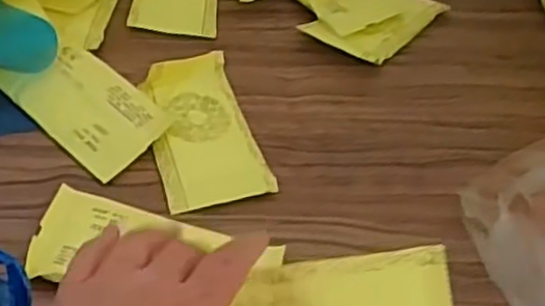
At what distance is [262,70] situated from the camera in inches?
26.85

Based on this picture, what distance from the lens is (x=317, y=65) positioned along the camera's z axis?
0.688 meters

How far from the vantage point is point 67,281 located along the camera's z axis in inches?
13.48

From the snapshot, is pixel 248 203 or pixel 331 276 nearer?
pixel 331 276

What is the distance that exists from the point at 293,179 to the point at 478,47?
28.5 centimetres

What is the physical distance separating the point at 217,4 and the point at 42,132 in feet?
0.820

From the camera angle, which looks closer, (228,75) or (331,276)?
(331,276)

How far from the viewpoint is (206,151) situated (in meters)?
0.576

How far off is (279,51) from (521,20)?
0.271 meters

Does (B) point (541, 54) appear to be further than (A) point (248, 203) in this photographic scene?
Yes

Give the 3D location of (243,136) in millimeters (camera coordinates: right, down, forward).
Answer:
(-24, -14, 596)

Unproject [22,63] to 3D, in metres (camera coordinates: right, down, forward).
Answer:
(-0.212, -0.076, 0.593)

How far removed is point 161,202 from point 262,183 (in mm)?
81

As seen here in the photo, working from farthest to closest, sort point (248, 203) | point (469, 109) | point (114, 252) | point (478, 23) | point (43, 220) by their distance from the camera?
point (478, 23)
point (469, 109)
point (248, 203)
point (43, 220)
point (114, 252)

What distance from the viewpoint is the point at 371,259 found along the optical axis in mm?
375

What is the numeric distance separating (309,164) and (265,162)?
0.039 metres

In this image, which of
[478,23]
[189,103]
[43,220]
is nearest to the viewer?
[43,220]

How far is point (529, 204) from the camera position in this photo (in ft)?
1.556

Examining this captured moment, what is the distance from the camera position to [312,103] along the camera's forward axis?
653 mm

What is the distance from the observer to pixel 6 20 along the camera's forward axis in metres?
0.607

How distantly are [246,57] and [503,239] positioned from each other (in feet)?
1.005

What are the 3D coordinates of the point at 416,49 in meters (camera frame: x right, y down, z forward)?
(0.143, -0.104, 0.732)

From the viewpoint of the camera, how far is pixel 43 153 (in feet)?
1.848
